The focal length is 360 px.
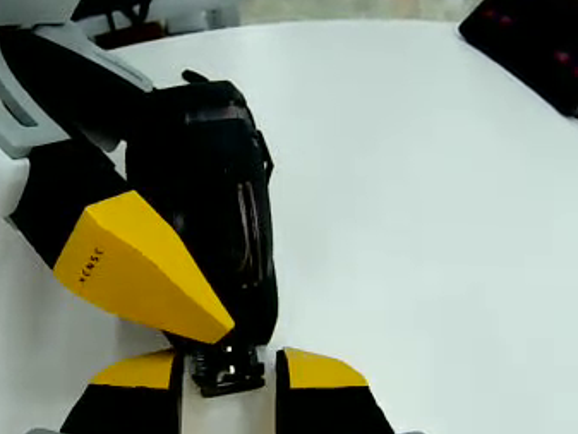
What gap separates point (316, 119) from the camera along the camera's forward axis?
0.264m

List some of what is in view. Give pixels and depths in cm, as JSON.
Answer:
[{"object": "small end hook", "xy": [228, 371], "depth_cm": 12.3}]

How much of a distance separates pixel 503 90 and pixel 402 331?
294 mm

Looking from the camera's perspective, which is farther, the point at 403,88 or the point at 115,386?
the point at 403,88

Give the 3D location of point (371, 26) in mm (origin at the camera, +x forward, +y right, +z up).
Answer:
(431, 119, 248)

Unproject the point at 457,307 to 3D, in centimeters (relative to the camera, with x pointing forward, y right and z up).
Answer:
(15.7, 8.1, -4.4)

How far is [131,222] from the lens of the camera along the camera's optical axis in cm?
8.3

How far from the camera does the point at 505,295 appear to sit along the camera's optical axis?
0.159m

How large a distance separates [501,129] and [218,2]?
77.3 centimetres

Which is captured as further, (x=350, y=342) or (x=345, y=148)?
(x=345, y=148)

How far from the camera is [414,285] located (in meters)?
0.167

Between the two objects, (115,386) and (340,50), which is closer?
(115,386)

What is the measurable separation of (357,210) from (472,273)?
0.240ft

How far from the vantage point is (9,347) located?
0.422 ft

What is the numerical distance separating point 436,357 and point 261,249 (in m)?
0.093

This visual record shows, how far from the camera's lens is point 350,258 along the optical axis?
7.03 inches

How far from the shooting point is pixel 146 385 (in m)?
0.082

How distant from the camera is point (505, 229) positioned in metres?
0.189
